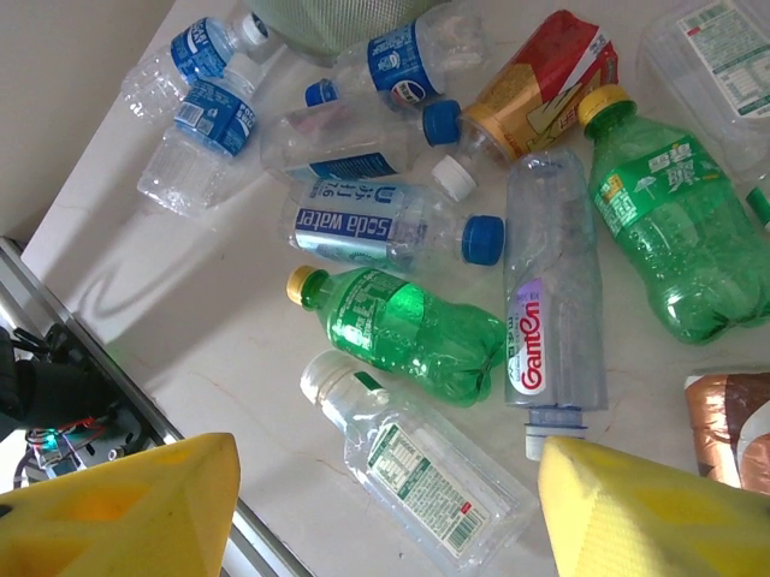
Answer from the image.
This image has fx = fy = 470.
Tap the green bottle at (378, 317) on its side farthest from the green label at (647, 180). Does it scoot left or right as the camera sees it? Right.
A person facing toward the camera: which side of the green bottle at (378, 317) is the green label at (647, 180) on for them, right or left? Left.
